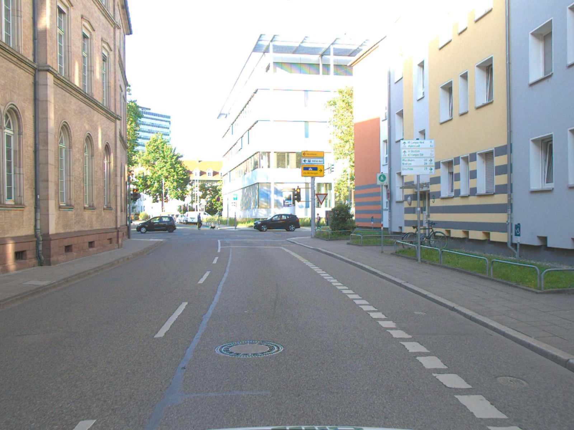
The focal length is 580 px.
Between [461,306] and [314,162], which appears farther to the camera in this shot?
[314,162]

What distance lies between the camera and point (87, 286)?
13785 mm

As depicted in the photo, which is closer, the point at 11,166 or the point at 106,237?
the point at 11,166

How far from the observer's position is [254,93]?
75.4 meters

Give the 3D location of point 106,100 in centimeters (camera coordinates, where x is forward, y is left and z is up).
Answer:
(2639, 824, 499)

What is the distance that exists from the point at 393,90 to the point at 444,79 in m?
6.74

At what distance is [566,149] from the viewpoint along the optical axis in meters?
14.1

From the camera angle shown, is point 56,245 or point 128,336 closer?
point 128,336

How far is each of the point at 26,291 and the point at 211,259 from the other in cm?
852

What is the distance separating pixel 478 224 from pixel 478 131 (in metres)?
2.97

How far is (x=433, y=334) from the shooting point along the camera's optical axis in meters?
7.41

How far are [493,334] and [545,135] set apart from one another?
30.6ft

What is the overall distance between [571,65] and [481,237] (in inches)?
263

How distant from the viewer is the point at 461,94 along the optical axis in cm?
2063

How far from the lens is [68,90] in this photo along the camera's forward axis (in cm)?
2025

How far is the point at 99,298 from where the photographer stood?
1145 centimetres

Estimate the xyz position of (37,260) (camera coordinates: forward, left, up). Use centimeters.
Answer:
(1773, 764, -133)

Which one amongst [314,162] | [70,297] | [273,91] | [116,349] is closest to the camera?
[116,349]

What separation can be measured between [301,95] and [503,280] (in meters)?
64.3

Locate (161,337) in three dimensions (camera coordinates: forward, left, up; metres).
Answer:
(7.34, 1.59, -1.47)

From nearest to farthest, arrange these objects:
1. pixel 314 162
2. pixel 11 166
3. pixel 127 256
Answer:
pixel 11 166 < pixel 127 256 < pixel 314 162

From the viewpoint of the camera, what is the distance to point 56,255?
18461 millimetres

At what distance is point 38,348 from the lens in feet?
23.2
